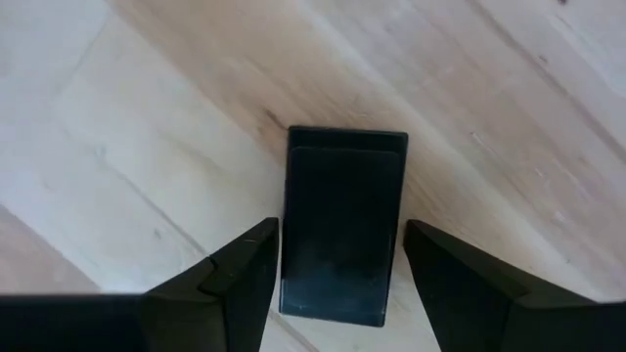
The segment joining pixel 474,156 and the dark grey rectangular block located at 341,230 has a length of 5 centimeters.
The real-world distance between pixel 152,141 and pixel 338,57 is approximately 7 centimeters.
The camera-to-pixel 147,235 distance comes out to 12 centimeters.
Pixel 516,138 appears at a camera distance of 10 centimeters.
